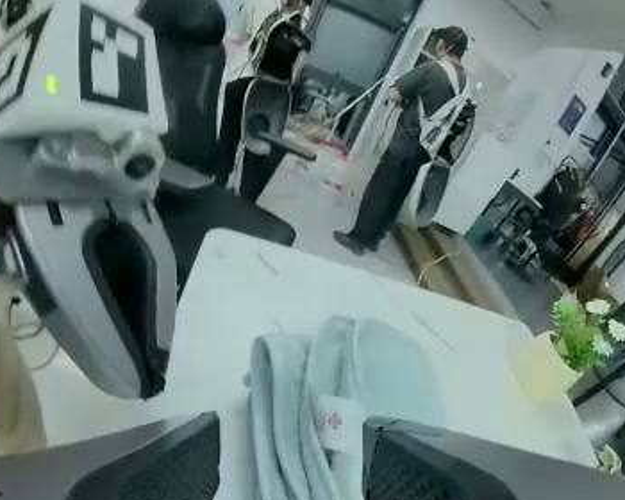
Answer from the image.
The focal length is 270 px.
Check whether the spot at pixel (383, 295) lies at a greater depth than the spot at pixel (65, 206). -> Yep
nearer the camera? the spot at pixel (443, 215) or the spot at pixel (236, 408) -> spot at pixel (236, 408)
Say whether the spot at pixel (365, 183) is located less than 4 m from the camera that shot this. -> Yep
How far from the camera would you say the spot at pixel (479, 134) is in metres? Leave out the unit. -> 2.314
distance camera the spot at pixel (245, 383)
I need it in metres. Leave out the unit. -> 0.198
For the log: distance between the spot at pixel (365, 183) and the spot at pixel (479, 134) in metres? Leave out the unit. -> 1.198
In the actual world, the spot at pixel (245, 383) is how far from the spot at pixel (65, 206) in metres? Leave out the unit. -> 0.176
